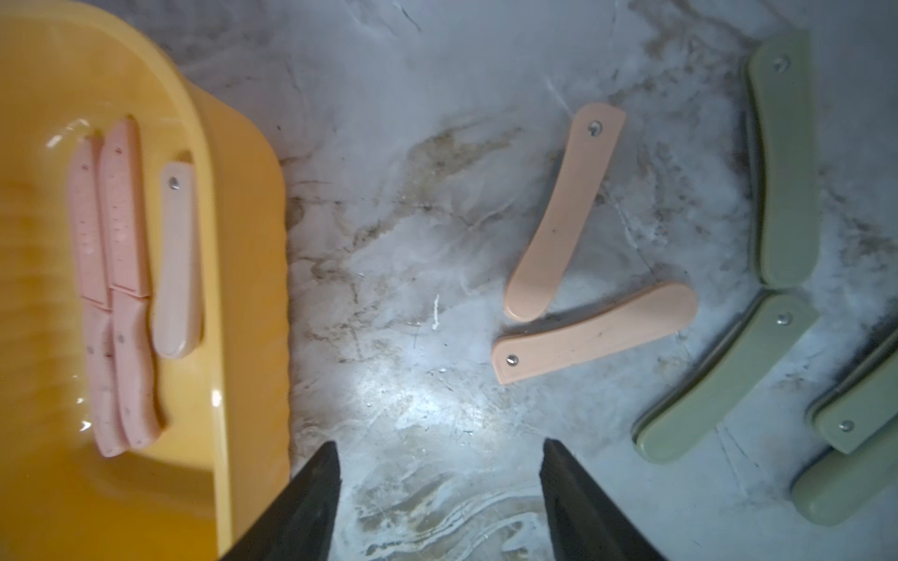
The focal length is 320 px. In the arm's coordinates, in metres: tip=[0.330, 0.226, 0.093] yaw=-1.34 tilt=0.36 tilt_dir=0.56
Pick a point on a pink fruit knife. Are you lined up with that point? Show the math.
Pink fruit knife: at (82, 188)
Going straight down, the gripper lands at: (461, 361)
Offset right in the image ≈ -0.204 m
Offset up in the image ≈ 0.085 m
Image right, in the arm's axes = (cos(yaw), sin(yaw)) = (cos(-1.34), sin(-1.34)) = (0.229, -0.973)
Image up, in the arm's axes = (-sin(yaw), cos(yaw)) = (0.973, 0.229)
Move = offset right × image right + offset up × image up = -0.204 × (0.229, -0.973) + 0.085 × (0.973, 0.229) = (0.036, 0.218) m
New position = tip + move = (0.330, 0.226) + (0.036, 0.218) = (0.366, 0.444) m
Length of the move = √(0.036² + 0.218²) = 0.221 m
Lined up (within 0.02 m)? 0.221 ≥ 0.02, so no
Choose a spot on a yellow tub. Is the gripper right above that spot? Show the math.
Yellow tub: at (166, 501)
Going straight down, the gripper lands at: (461, 361)
Offset right in the image ≈ -0.174 m
Offset up in the image ≈ -0.086 m
Image right, in the arm's axes = (cos(yaw), sin(yaw)) = (cos(-1.34), sin(-1.34)) = (0.229, -0.973)
Image up, in the arm's axes = (-sin(yaw), cos(yaw)) = (0.973, 0.229)
Move = offset right × image right + offset up × image up = -0.174 × (0.229, -0.973) + (-0.086) × (0.973, 0.229) = (-0.124, 0.150) m
New position = tip + move = (0.330, 0.226) + (-0.124, 0.150) = (0.206, 0.376) m
Length of the move = √((-0.124)² + 0.150²) = 0.195 m
Lined up (within 0.02 m)? 0.195 ≥ 0.02, so no
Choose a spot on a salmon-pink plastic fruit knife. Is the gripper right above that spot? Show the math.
Salmon-pink plastic fruit knife: at (119, 156)
Going straight down, the gripper lands at: (461, 361)
Offset right in the image ≈ -0.179 m
Offset up in the image ≈ 0.100 m
Image right, in the arm's axes = (cos(yaw), sin(yaw)) = (cos(-1.34), sin(-1.34)) = (0.229, -0.973)
Image up, in the arm's axes = (-sin(yaw), cos(yaw)) = (0.973, 0.229)
Move = offset right × image right + offset up × image up = -0.179 × (0.229, -0.973) + 0.100 × (0.973, 0.229) = (0.056, 0.197) m
New position = tip + move = (0.330, 0.226) + (0.056, 0.197) = (0.386, 0.423) m
Length of the move = √(0.056² + 0.197²) = 0.205 m
Lined up (within 0.02 m)? 0.205 ≥ 0.02, so no
